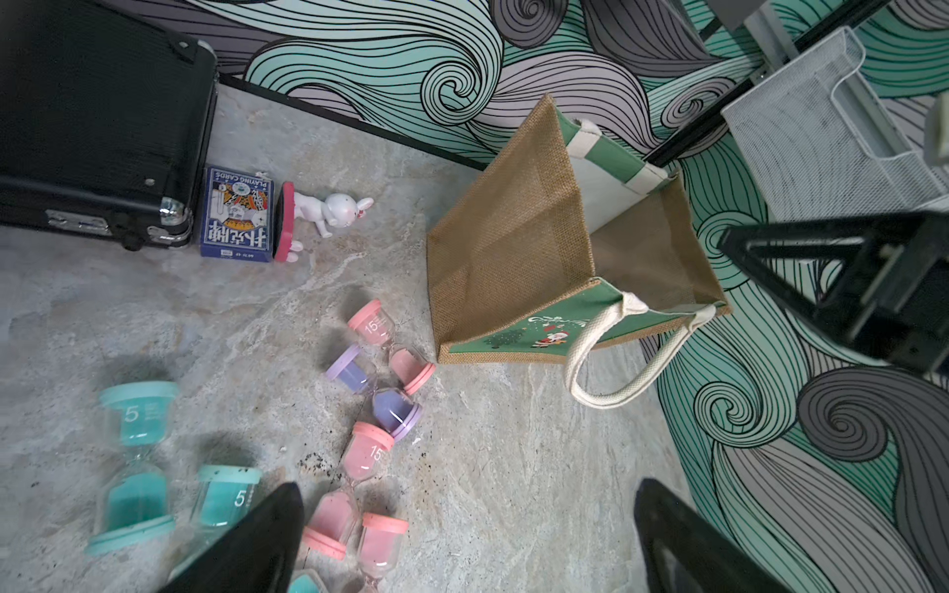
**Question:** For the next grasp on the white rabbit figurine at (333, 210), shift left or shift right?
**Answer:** Left

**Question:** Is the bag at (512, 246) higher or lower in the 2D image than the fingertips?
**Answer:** Higher

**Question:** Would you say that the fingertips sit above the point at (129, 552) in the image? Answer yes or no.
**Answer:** Yes

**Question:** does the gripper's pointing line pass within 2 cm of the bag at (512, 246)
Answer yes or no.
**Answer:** No

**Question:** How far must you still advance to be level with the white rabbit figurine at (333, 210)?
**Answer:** About 32.2 cm

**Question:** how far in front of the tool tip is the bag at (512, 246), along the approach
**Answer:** About 25.6 cm

